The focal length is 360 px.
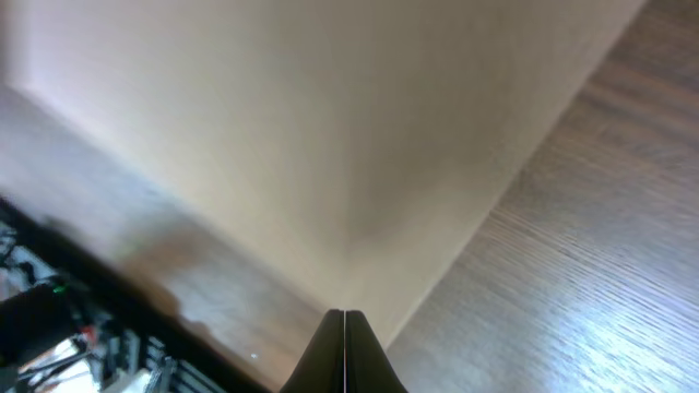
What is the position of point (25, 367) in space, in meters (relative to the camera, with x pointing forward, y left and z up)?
(0.336, 0.306, -0.164)

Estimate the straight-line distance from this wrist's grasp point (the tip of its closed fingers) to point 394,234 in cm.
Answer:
13.1

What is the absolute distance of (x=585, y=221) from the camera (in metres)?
0.175

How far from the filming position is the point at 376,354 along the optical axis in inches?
2.66

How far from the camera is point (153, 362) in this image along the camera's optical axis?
35.1 cm

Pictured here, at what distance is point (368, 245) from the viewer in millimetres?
232

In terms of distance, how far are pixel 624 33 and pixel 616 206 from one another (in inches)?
3.05

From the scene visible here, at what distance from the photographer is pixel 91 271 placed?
37.9 centimetres

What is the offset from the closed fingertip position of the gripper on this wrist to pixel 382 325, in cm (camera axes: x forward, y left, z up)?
(15.2, -2.6, -5.6)

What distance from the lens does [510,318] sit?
0.206 metres

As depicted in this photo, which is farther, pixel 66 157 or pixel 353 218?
pixel 66 157

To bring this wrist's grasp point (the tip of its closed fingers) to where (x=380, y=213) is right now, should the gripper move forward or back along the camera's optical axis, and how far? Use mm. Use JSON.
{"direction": "forward", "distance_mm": 127}

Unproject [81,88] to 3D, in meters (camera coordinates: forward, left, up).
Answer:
(0.300, 0.227, 0.091)

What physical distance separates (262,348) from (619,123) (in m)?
0.296

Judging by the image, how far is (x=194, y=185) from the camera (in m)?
0.278

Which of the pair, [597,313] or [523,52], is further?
[597,313]

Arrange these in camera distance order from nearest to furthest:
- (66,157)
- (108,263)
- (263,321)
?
(263,321) → (66,157) → (108,263)

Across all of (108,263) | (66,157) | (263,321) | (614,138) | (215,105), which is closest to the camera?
(614,138)

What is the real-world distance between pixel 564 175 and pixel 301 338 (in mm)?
219

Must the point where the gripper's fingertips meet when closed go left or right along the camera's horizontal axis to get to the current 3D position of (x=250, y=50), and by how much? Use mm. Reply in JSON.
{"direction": "left", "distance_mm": 60}

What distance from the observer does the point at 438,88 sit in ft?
0.602

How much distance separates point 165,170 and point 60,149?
0.141m

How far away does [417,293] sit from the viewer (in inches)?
8.93

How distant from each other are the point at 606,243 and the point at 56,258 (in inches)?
19.10

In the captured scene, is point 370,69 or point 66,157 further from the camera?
point 66,157

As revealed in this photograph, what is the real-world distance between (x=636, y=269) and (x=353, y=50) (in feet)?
0.596

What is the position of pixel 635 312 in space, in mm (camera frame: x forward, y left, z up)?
(178, -147, -60)
